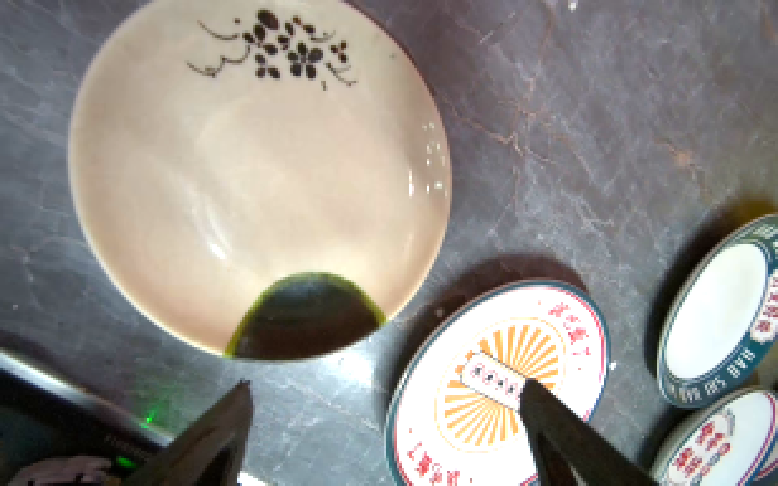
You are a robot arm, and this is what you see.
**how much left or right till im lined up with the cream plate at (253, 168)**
left by 6.2 cm

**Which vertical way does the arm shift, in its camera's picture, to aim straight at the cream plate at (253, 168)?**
up

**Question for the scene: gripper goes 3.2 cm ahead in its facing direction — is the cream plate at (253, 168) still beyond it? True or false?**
true

